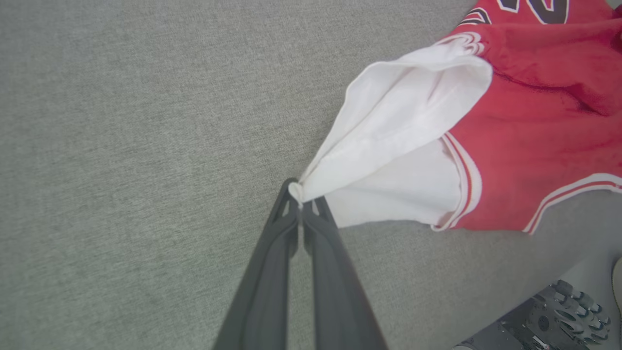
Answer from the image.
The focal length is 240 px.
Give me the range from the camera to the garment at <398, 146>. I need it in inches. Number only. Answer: 4.8
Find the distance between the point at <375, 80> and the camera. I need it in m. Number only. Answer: 0.124
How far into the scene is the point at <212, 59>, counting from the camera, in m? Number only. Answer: 0.166
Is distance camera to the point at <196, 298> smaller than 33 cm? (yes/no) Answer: yes
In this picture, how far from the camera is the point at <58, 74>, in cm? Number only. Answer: 14.9
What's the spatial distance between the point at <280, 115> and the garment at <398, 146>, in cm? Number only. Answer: 8.2
